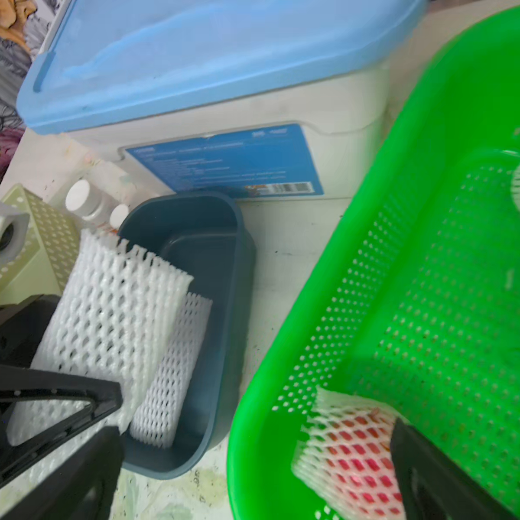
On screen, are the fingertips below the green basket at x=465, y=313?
Yes.
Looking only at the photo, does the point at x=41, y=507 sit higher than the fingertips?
No.
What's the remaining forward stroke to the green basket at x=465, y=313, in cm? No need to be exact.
13cm from the fingertips.
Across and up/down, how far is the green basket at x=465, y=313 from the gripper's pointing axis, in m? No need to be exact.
Move 0.17m to the right and 0.04m down.
